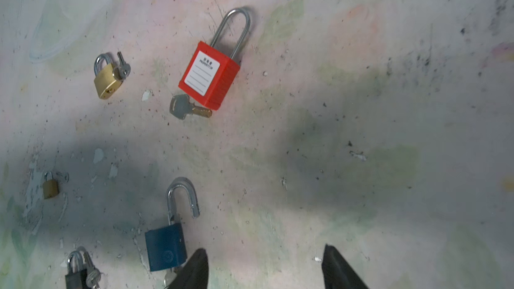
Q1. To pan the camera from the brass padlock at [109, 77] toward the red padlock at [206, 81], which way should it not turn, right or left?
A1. Left

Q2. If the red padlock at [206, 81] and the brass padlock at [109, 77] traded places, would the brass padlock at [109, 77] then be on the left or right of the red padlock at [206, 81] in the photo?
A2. Right

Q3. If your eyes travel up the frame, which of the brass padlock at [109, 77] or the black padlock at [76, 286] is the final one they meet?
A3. The brass padlock

